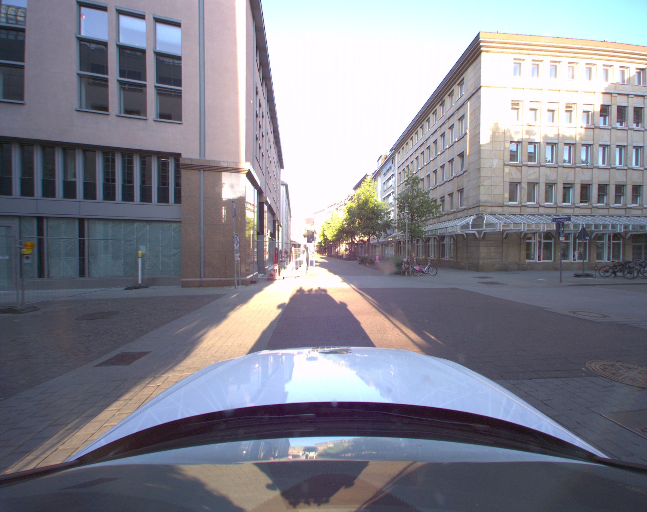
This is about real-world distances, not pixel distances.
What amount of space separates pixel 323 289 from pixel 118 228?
8.96m

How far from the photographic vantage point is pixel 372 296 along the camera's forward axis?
344 inches

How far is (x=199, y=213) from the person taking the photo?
10.5m

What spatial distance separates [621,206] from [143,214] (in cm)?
3200

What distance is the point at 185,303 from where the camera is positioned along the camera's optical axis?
24.5 ft

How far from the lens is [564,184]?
731 inches

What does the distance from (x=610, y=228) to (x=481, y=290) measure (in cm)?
1555

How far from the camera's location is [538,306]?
7.06 meters

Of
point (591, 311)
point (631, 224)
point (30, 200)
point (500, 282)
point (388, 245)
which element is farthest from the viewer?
point (388, 245)

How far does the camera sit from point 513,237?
18.3 metres

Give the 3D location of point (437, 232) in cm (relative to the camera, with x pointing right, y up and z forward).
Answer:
(962, 191, 2123)

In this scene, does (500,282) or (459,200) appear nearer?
(500,282)

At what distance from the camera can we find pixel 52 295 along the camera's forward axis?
852 centimetres

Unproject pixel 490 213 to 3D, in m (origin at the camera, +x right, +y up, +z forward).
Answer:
(12.08, 3.01, 17.98)

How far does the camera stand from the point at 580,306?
6922 millimetres

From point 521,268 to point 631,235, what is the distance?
38.9 ft

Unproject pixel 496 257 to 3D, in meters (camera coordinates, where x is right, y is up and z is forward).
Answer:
(12.64, -0.19, 18.20)

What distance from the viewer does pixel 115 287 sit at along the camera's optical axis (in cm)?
911

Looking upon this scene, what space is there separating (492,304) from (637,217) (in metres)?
22.4

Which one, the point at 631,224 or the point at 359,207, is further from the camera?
the point at 359,207

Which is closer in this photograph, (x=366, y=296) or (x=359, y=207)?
(x=366, y=296)

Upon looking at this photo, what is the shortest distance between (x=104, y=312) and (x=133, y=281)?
163 inches

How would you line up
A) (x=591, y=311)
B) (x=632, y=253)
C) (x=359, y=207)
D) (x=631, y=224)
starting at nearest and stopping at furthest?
(x=591, y=311)
(x=631, y=224)
(x=632, y=253)
(x=359, y=207)
